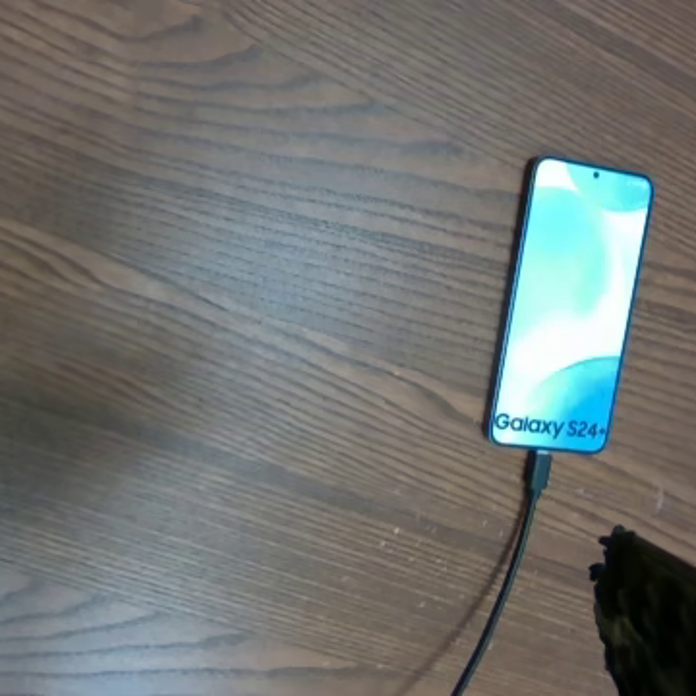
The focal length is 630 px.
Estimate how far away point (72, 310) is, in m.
0.299
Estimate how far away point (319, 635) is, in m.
0.344
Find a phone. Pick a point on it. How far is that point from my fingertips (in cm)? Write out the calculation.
Where the fingertips would meet: at (256, 571), depth ~ 9.5 cm
Phone: at (590, 200), depth ~ 33.7 cm
Ahead = object depth - fingertip depth = 33.7 - 9.5 = 24.2 cm
Right of the fingertips ~ 17.8 cm
Down from the fingertips ~ -11.4 cm
Straight-line distance = sqrt(ahead**2 + right**2 + down**2) = sqrt(24.2**2 + 17.8**2 + (-11.4)**2) = 32.1 cm
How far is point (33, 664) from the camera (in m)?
0.315
